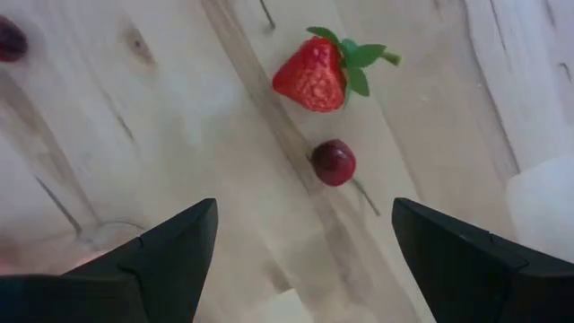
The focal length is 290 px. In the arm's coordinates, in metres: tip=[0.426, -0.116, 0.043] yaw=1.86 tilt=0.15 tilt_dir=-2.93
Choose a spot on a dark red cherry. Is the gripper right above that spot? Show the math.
Dark red cherry: pixel (334, 161)
Spot straight below the gripper: (304, 176)
Offset right in the picture ≈ 0.013 m
Offset up in the picture ≈ 0.011 m
Picture right, in the arm's axes = (cos(yaw), sin(yaw)) = (cos(1.86), sin(1.86)) = (-0.285, 0.958)
Picture up, in the arm's axes = (-sin(yaw), cos(yaw)) = (-0.958, -0.285)
Move = offset right × picture right + offset up × picture up = 0.013 × (-0.285, 0.958) + 0.011 × (-0.958, -0.285) = (-0.014, 0.009) m
New position = tip + move = (0.426, -0.116) + (-0.014, 0.009) = (0.412, -0.107) m
Length of the move = √((-0.014)² + 0.009²) = 0.017 m
Lined up (within 0.02 m)? 0.017 < 0.02, so yes
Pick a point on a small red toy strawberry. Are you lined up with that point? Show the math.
Small red toy strawberry: pixel (316, 74)
Spot straight below the gripper: (304, 176)
Offset right in the picture ≈ 0.002 m
Offset up in the picture ≈ 0.050 m
Picture right, in the arm's axes = (cos(yaw), sin(yaw)) = (cos(1.86), sin(1.86)) = (-0.285, 0.958)
Picture up, in the arm's axes = (-sin(yaw), cos(yaw)) = (-0.958, -0.285)
Move = offset right × picture right + offset up × picture up = 0.002 × (-0.285, 0.958) + 0.050 × (-0.958, -0.285) = (-0.048, -0.012) m
New position = tip + move = (0.426, -0.116) + (-0.048, -0.012) = (0.378, -0.128) m
Length of the move = √((-0.048)² + (-0.012)²) = 0.049 m
Lined up (within 0.02 m)? 0.049 ≥ 0.02, so no
